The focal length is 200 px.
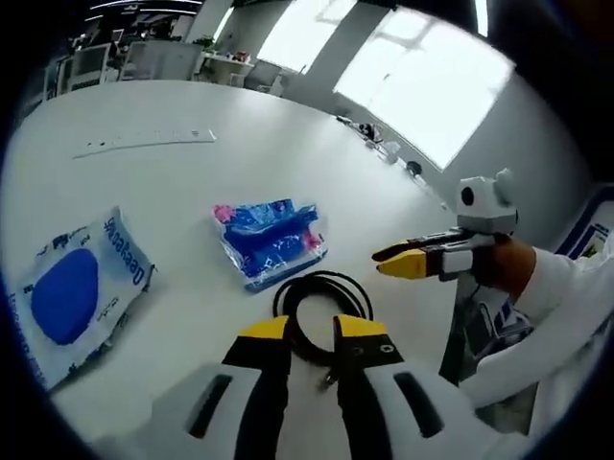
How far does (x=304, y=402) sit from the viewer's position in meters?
0.131

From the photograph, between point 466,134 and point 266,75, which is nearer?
point 466,134

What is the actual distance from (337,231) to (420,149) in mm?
2135

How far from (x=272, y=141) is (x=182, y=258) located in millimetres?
381

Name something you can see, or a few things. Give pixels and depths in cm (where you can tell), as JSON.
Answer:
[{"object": "white counter", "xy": [192, 192], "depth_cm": 23.2}, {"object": "coiled black cable", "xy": [322, 311]}]

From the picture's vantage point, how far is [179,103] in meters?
0.391

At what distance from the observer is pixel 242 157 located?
0.345m

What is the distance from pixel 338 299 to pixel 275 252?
0.308 feet

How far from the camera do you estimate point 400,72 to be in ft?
5.606

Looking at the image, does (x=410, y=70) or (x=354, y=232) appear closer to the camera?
(x=354, y=232)

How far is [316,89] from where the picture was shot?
243.1 cm

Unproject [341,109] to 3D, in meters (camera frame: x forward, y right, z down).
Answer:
(2.315, 0.367, -1.557)

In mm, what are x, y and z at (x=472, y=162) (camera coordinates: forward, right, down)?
(1517, 1636, -677)

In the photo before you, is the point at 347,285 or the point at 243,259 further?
the point at 347,285

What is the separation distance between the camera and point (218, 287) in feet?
0.567

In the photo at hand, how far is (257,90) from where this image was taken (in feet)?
7.324

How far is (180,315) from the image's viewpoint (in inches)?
5.33

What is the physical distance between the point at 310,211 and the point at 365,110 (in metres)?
2.446
